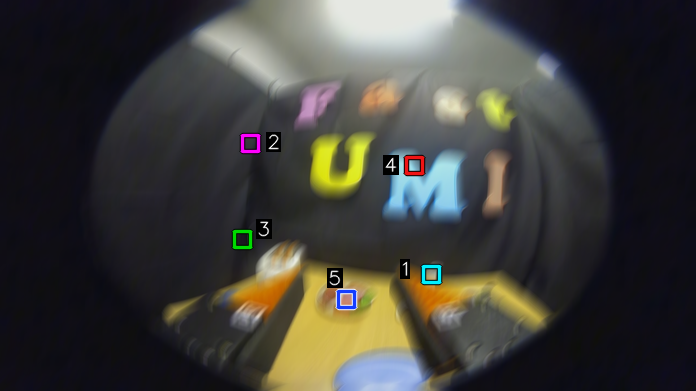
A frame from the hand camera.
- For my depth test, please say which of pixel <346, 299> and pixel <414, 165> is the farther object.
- Pixel <414, 165>.
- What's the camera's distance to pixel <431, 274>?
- 45.2 cm.
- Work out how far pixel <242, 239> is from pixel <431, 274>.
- 110.0 cm.
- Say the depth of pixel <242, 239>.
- 99.5 cm.
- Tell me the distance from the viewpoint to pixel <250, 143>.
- 95.7 cm.
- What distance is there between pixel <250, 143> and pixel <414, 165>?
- 98.8 cm.
